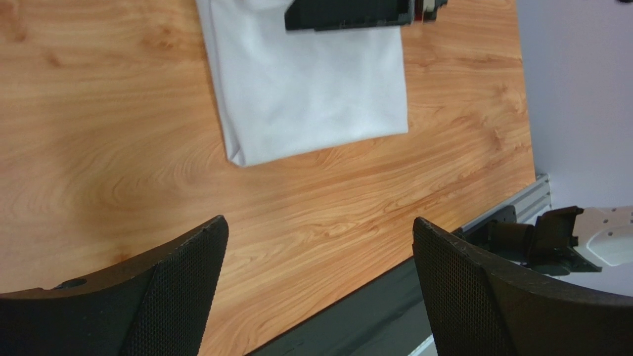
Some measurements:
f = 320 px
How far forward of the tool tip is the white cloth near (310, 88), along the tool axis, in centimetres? 17.9 cm
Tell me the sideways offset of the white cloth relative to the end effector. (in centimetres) 1.0 cm to the left
